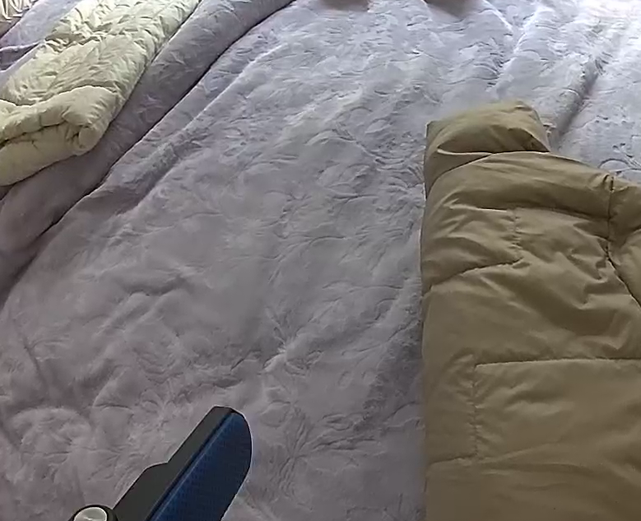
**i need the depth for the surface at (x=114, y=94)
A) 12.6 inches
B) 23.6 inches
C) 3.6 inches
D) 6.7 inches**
B)

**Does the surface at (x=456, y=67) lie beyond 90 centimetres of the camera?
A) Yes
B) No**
B)

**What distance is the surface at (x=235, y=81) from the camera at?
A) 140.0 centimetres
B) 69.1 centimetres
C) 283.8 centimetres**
B)

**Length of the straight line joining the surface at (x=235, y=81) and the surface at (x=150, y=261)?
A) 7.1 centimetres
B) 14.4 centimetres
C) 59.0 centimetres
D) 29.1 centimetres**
D)

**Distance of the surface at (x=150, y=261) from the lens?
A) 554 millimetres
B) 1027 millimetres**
A)

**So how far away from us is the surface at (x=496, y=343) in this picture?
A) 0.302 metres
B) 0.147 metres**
A)

